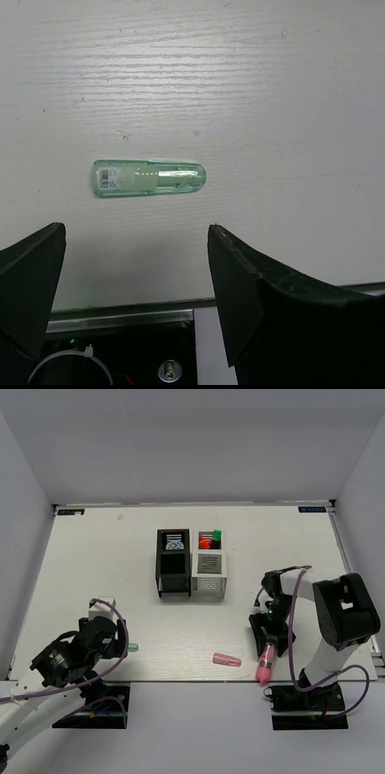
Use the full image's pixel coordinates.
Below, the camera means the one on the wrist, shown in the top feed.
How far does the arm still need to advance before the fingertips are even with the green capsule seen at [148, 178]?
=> 74 mm
